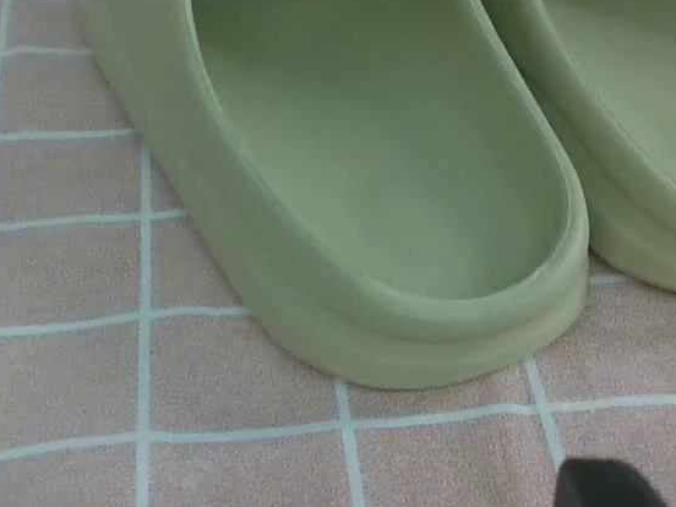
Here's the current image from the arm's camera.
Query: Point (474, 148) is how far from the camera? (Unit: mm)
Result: 305 mm
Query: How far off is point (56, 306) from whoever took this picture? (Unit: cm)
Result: 29.6 cm
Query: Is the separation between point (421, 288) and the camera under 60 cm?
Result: Yes
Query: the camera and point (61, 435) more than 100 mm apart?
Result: Yes
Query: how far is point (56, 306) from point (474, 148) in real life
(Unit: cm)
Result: 12.1 cm
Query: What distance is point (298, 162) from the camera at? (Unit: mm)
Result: 314 mm
